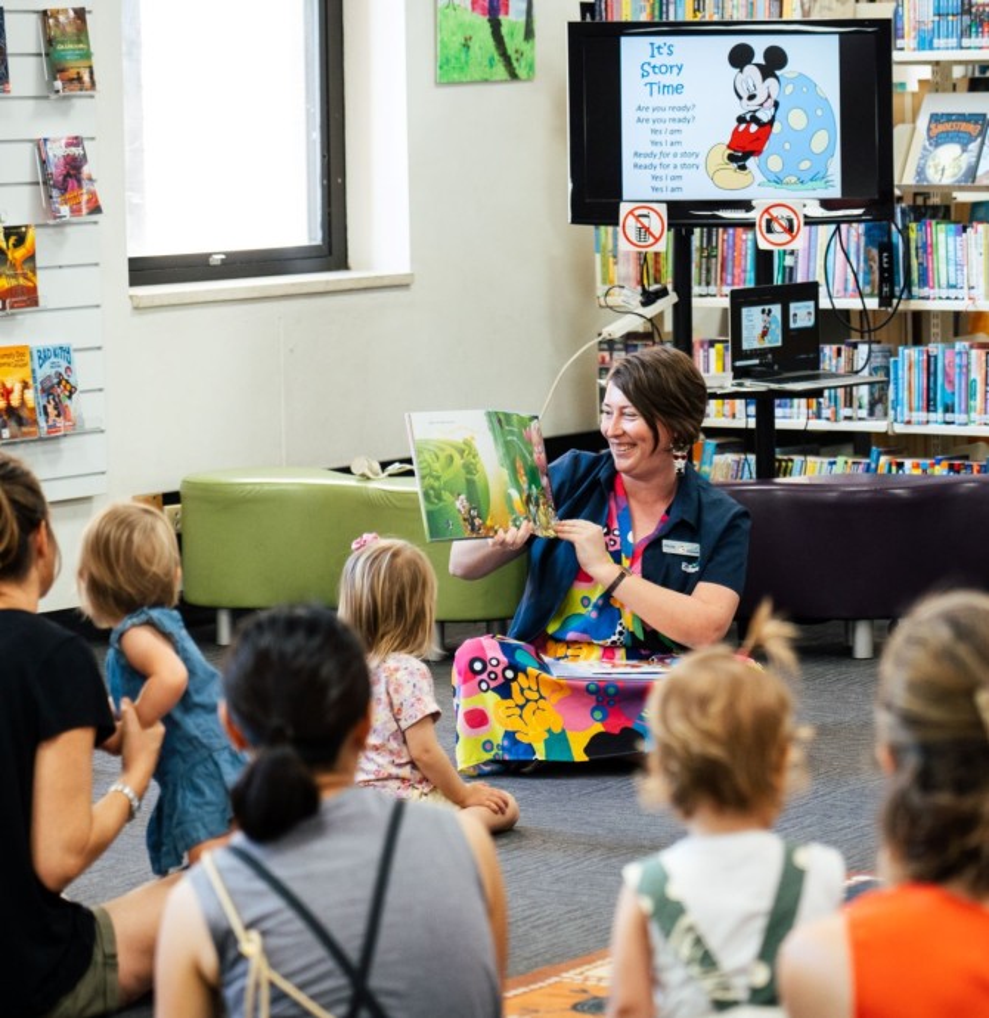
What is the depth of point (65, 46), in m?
8.74
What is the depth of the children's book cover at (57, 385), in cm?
882.0
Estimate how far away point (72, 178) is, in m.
8.79
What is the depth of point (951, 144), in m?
10.31
